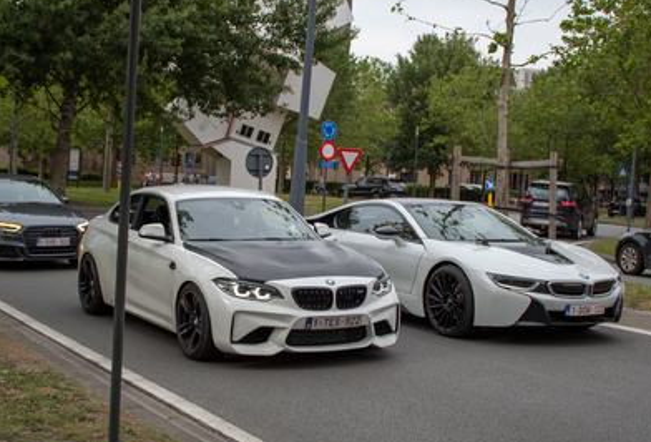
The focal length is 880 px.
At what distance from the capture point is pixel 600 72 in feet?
91.0

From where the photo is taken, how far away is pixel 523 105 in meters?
57.6

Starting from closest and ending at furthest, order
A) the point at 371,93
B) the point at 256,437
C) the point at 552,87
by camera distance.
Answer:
the point at 256,437, the point at 552,87, the point at 371,93

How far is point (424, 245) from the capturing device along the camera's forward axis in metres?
9.76

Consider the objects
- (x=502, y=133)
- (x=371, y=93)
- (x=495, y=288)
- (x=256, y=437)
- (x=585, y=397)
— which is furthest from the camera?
(x=371, y=93)

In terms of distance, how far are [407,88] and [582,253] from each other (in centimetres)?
6564

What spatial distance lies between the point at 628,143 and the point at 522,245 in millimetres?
18823

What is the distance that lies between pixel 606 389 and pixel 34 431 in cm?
447

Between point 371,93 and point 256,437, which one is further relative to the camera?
point 371,93

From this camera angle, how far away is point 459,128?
6506cm

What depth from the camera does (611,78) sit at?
2750 cm

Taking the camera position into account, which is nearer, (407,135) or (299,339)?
(299,339)

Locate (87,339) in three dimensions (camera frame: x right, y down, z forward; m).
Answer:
(-2.28, 1.13, 8.29)

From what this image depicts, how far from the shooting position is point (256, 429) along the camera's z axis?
5.53 m

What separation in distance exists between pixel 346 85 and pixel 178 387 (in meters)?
52.0

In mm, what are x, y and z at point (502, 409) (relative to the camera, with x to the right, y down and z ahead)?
(1254, 1340, 6281)

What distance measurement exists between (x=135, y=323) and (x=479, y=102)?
195 feet

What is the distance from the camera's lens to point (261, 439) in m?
5.31

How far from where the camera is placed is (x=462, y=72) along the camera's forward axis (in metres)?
68.1

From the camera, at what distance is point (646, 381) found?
7472mm

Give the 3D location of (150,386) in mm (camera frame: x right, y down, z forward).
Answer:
(-1304, 1231, 6472)

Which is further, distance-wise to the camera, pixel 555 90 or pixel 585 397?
pixel 555 90

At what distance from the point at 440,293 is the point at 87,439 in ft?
17.5
